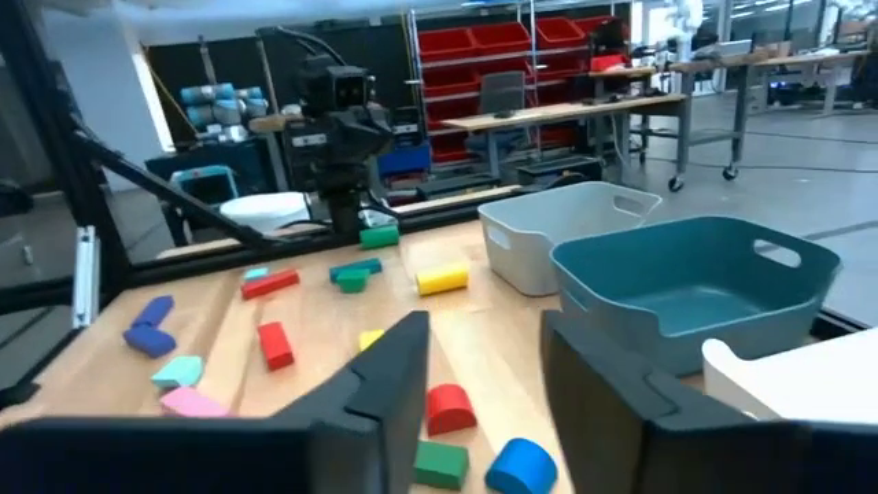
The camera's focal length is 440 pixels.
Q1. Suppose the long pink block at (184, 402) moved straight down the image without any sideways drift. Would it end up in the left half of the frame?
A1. yes

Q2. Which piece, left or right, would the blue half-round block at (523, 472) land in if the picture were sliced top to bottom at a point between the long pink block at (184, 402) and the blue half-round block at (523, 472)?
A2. right

